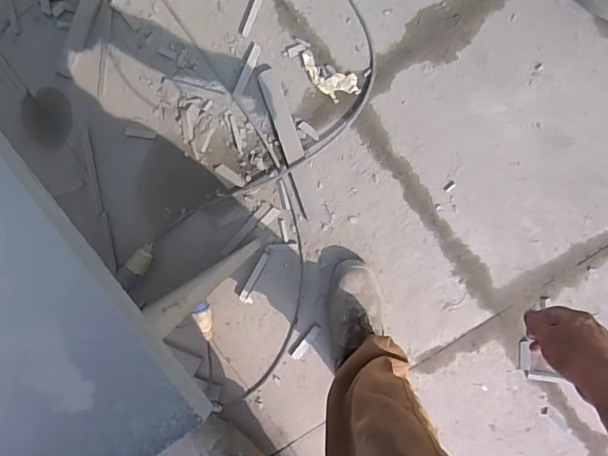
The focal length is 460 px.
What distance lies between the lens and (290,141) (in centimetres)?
101.7

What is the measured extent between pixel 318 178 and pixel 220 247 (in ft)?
0.909

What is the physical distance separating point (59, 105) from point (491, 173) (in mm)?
984

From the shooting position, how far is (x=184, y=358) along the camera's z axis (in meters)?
1.087

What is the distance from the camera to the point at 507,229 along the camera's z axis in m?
1.018

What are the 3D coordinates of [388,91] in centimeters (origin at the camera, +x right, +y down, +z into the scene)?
(18.4, -29.9, 99.8)

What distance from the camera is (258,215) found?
1.052 metres

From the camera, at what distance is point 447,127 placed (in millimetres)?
1001

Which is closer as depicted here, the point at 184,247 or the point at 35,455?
the point at 35,455

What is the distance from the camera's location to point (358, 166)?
1.024m

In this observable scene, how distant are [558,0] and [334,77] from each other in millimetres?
484

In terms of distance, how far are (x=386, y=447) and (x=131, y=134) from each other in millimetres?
842

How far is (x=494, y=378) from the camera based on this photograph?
1055 millimetres

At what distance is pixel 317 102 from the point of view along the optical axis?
1013 mm

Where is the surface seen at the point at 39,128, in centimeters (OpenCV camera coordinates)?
(-61.0, -22.9, 105.2)

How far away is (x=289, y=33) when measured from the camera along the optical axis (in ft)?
3.244

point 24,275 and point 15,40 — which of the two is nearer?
point 24,275

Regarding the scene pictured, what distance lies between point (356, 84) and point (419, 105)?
5.73 inches

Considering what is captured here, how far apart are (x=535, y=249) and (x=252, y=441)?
0.804 metres

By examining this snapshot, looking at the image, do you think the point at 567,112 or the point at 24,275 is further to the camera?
the point at 567,112

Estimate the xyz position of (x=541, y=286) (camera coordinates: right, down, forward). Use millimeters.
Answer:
(531, 131, 1019)
